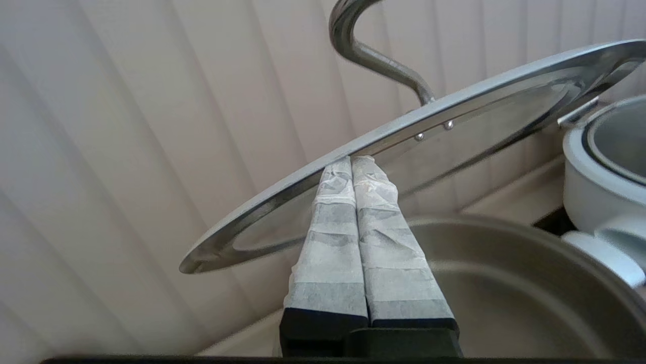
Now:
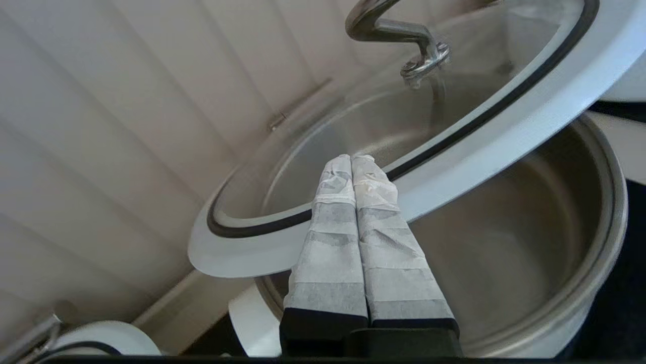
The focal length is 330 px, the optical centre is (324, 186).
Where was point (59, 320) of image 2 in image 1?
out of view
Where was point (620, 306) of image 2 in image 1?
out of view
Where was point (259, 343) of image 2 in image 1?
out of view
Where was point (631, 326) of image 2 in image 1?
out of view
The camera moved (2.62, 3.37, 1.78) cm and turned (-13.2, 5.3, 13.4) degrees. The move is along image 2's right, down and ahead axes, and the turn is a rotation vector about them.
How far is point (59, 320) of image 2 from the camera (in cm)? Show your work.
In image 1: out of view, so can't triangulate
Depth ≈ 36.1 cm
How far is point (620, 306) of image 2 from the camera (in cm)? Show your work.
In image 1: out of view, so can't triangulate
Depth ≈ 28.5 cm
